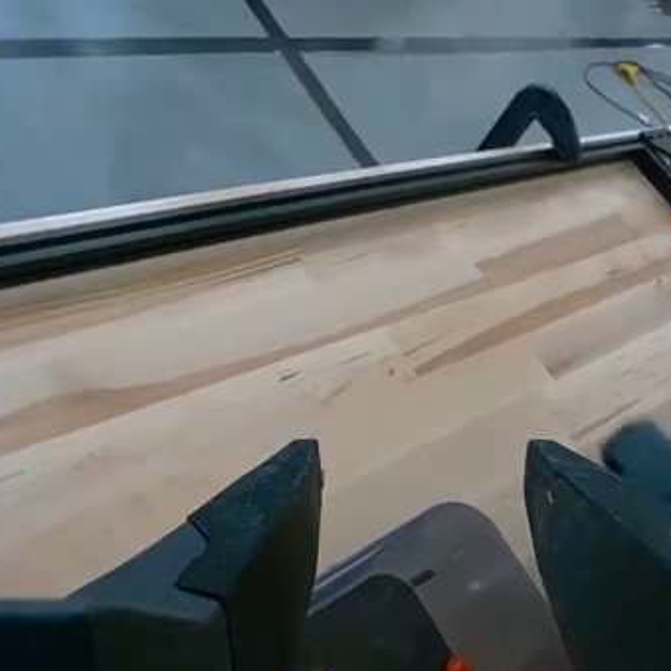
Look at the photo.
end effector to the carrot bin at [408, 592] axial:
19 centimeters
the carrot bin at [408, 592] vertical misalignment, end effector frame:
19 centimeters down
